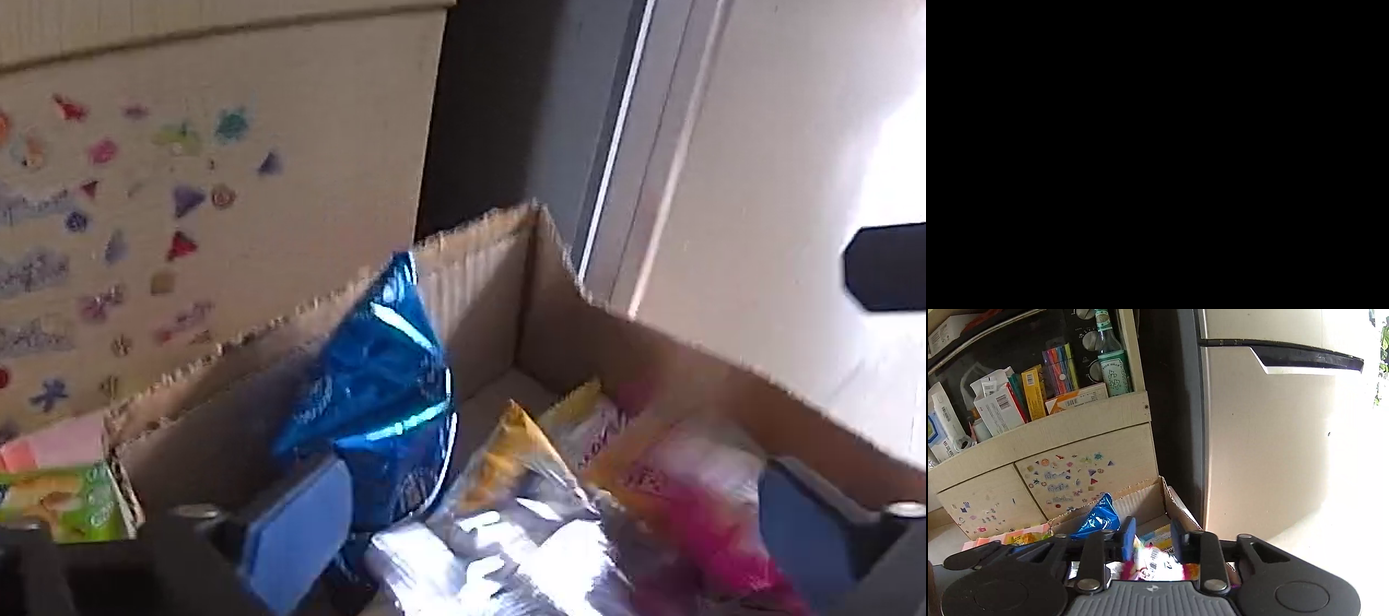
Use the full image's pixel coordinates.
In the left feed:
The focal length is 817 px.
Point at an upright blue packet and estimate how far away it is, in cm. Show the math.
Position in the image: (375, 396)
Endpoints: (320, 348), (451, 456)
Apparent size = √((451 - 320)² + (456 - 348)²) = 170 px
True size ≈ 4.9 cm
Distance = focal length · true size / apparent size = 817 · 4.9 / 170 = 23.5 cm
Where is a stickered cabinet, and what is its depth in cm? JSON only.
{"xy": [130, 200], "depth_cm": 28.6}
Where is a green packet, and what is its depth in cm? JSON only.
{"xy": [41, 500], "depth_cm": 24.7}
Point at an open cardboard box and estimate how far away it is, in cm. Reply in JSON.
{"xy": [675, 359], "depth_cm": 30.5}
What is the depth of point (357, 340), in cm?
22.8
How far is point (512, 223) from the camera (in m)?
0.314
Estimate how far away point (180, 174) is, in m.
0.298
